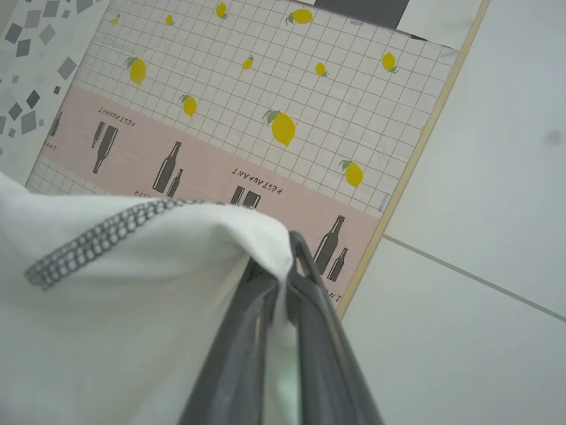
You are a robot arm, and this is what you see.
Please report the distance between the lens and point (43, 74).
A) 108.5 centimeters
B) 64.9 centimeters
A) 108.5 centimeters
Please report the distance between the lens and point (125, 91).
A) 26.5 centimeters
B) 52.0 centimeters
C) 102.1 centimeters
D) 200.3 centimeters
C) 102.1 centimeters
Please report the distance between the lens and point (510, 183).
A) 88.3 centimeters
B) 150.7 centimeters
A) 88.3 centimeters
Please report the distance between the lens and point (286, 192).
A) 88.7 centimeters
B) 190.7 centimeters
A) 88.7 centimeters
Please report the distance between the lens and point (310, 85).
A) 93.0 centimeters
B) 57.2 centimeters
A) 93.0 centimeters
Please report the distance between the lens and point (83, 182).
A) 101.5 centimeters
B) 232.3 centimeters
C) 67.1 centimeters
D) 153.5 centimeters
A) 101.5 centimeters
